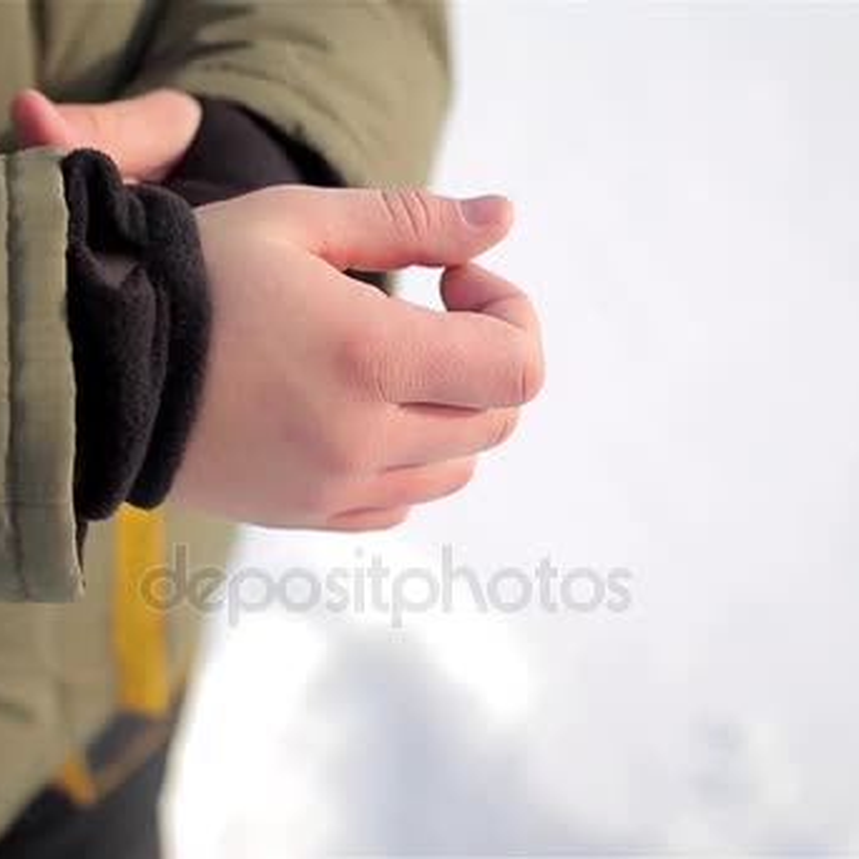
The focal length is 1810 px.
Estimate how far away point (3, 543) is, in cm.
48.5
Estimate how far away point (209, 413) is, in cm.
51.0
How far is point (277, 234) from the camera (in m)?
0.52
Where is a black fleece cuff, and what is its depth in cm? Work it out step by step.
Position in the image: (131, 332)
Edges: (109, 159), (139, 506)
Size in pixels = √((139 - 109)² + (506 - 159)²) = 348 px
Actual size ≈ 9.5 cm
Distance = focal length × actual size / size in pixels = 1810 × 9.5 / 348 = 49.4 cm
